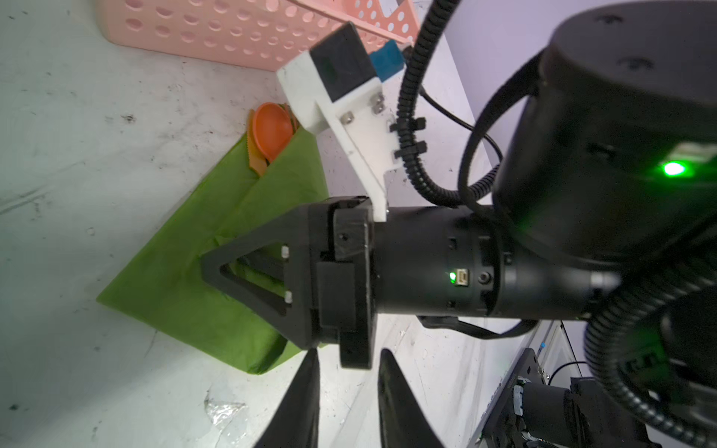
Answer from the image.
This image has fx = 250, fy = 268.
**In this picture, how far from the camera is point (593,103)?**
Approximately 6.3 centimeters.

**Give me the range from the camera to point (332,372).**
Somewhere near 20.6 centimeters.

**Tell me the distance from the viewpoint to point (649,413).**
Estimated at 10.2 centimeters.

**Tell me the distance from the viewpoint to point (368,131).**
13.5 centimeters from the camera.

